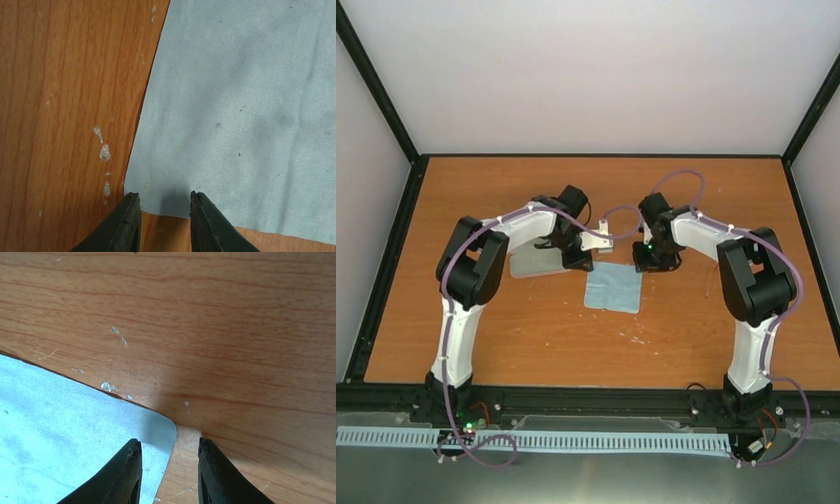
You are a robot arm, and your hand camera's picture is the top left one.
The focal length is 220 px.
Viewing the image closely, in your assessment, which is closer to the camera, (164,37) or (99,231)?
(99,231)

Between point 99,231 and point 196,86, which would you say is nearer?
point 99,231

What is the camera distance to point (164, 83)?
0.321ft

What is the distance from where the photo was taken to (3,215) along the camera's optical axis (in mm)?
90

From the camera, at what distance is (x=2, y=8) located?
0.089 meters

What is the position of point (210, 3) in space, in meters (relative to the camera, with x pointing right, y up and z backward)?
(0.019, 0.056, -0.100)

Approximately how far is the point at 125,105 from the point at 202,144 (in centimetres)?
3.8

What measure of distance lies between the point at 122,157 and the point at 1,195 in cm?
5.3

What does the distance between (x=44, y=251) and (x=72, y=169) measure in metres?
0.037

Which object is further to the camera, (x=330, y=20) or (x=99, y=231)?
(x=330, y=20)

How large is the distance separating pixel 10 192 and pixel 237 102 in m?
0.106

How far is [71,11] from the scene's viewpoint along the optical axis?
93 mm

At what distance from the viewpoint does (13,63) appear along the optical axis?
0.090 m

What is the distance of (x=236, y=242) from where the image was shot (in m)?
0.056

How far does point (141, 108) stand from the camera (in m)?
0.097

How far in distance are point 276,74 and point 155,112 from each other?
0.196 ft

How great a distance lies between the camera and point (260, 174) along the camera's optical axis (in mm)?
104

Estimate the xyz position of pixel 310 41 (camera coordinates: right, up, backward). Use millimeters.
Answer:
(68, 41, -106)

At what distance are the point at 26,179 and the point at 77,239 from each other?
34mm

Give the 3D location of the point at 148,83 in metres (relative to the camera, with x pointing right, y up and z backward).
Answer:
(-0.009, 0.019, -0.098)

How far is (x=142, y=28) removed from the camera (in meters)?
0.097
